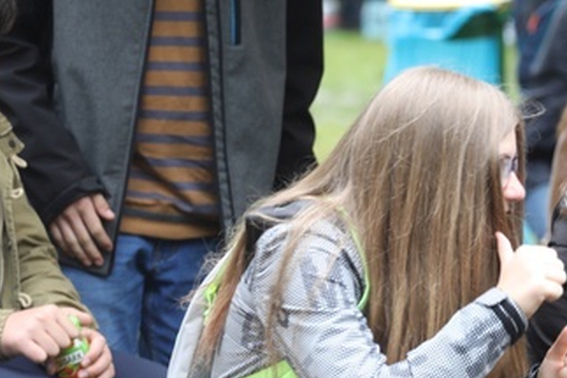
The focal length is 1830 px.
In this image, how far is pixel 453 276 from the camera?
10.1ft

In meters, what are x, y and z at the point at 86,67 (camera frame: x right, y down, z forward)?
(-0.43, -0.27, 4.05)

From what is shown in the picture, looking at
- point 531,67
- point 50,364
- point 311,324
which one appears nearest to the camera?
point 311,324

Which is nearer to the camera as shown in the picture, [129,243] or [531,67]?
[129,243]

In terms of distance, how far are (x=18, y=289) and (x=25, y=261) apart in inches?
3.0

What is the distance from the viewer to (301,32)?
169 inches

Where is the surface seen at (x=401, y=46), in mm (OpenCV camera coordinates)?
(597, -722, 9265)

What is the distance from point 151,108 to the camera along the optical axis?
408 centimetres

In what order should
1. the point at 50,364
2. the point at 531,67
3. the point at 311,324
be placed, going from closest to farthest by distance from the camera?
the point at 311,324, the point at 50,364, the point at 531,67

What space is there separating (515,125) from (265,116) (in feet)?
3.51

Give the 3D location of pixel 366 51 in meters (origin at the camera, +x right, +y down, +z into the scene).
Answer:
(0.70, -1.15, 15.40)

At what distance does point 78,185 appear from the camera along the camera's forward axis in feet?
13.2

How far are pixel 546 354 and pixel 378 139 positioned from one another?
0.50 meters

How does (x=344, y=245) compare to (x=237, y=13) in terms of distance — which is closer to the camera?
(x=344, y=245)

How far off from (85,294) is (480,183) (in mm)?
1302

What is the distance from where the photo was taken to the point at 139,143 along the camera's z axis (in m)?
4.09

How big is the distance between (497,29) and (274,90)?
17.4 ft

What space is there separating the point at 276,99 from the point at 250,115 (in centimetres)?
11

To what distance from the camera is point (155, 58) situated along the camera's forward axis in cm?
407

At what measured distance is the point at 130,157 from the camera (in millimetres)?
4062

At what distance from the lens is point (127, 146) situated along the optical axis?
4050mm

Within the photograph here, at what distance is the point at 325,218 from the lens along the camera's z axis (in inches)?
120

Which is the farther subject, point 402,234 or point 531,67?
point 531,67
